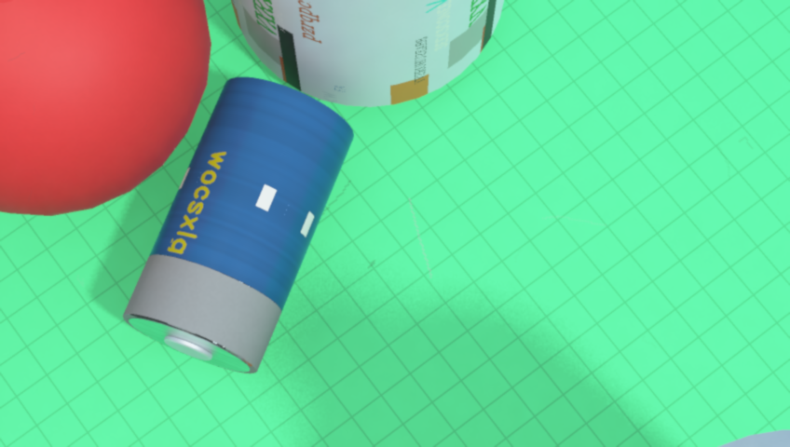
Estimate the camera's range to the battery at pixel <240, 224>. 37.2 cm
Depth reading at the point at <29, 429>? 39.2 cm
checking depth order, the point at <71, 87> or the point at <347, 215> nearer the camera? The point at <71, 87>
